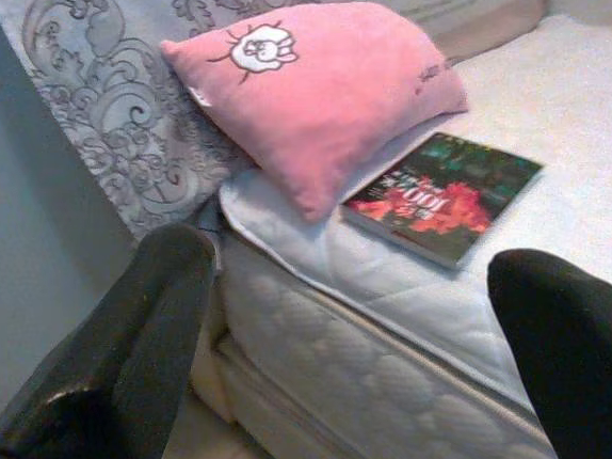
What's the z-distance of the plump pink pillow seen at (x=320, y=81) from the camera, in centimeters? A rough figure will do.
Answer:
49
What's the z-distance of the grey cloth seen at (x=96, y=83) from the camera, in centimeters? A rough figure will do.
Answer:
46
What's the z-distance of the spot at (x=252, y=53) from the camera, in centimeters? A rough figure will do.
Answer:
50
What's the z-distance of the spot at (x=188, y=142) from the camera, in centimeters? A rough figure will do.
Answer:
53
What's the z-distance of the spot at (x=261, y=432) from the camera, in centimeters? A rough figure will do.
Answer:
79
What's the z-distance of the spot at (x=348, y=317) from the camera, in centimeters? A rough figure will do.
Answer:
47
